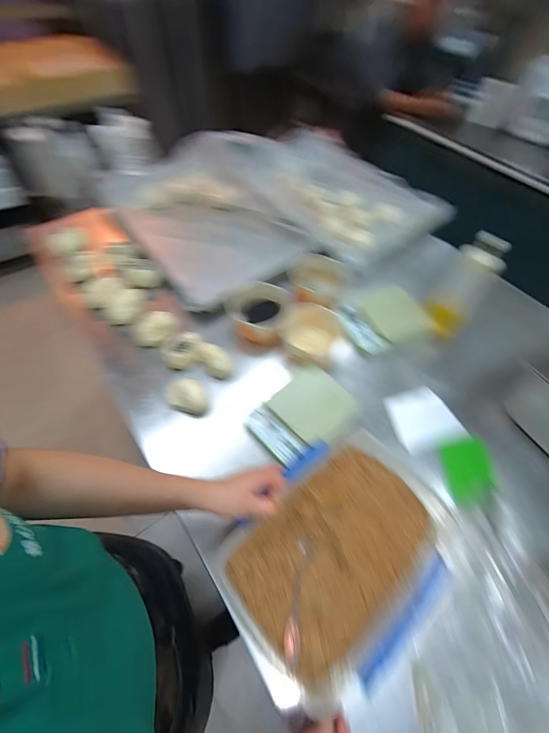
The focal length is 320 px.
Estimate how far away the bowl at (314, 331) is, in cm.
70.3
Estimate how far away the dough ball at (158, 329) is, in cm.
71.6
